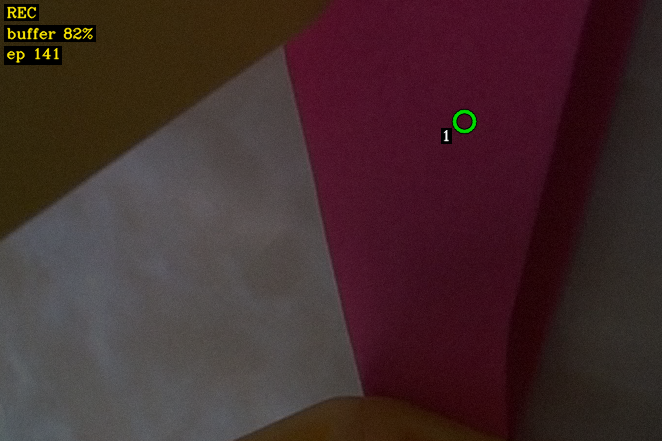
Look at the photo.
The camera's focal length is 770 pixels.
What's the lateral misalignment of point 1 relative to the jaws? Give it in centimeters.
0.9 cm to the right
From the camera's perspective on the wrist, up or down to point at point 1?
Up
